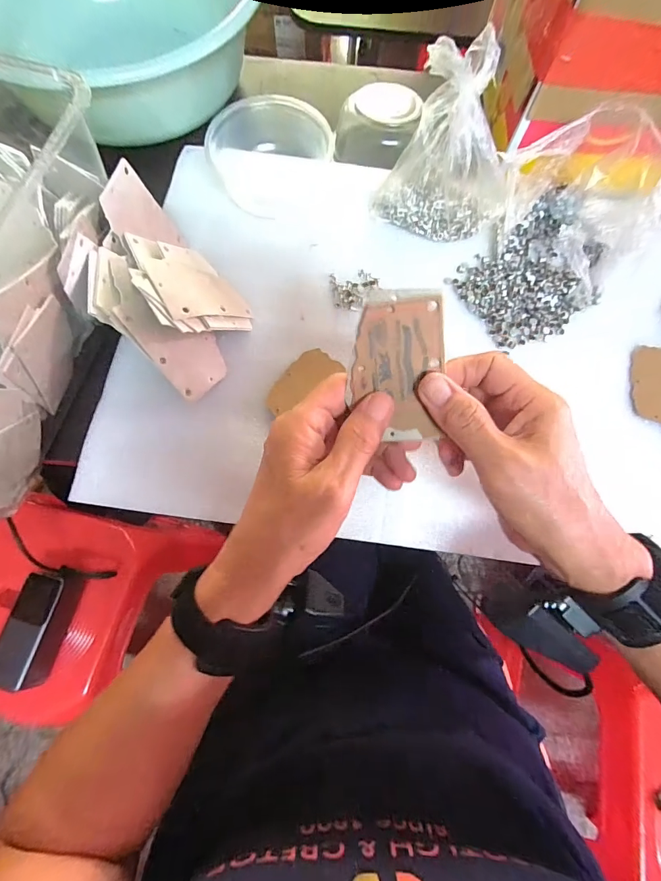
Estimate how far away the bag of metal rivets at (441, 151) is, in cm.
34.7
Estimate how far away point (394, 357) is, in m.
0.225
